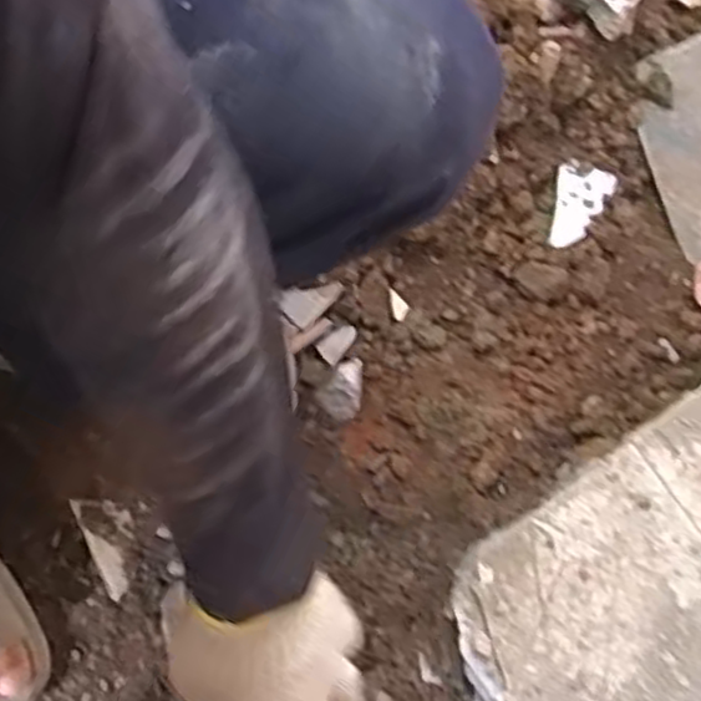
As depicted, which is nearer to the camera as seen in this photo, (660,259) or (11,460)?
(11,460)

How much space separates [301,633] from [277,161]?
0.239m

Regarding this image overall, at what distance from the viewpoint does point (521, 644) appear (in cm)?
60.6

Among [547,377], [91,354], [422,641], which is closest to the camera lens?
[91,354]

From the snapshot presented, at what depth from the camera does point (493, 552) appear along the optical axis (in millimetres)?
629

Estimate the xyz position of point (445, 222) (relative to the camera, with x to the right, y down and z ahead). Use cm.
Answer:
(8.3, -11.3, 74.9)

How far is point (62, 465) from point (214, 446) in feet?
1.352

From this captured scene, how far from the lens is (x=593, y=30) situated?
761 mm

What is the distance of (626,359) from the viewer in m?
0.731

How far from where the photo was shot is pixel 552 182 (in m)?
0.789

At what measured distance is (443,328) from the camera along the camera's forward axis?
0.782 m

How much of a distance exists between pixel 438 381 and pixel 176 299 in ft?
1.618

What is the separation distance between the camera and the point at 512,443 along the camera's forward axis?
714mm

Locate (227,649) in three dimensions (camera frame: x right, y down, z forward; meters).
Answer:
(-0.059, 0.143, 0.404)

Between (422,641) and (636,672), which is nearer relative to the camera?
(636,672)

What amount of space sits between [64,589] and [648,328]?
537 millimetres

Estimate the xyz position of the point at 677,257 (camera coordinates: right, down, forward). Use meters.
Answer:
(0.299, -0.085, 0.775)

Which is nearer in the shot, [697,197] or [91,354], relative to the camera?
[91,354]

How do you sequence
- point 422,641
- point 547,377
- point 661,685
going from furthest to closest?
point 547,377, point 422,641, point 661,685

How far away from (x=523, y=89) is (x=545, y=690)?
1.591ft

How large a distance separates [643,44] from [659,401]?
0.338 meters

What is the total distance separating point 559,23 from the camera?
2.513ft

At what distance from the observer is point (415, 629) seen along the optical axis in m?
0.669
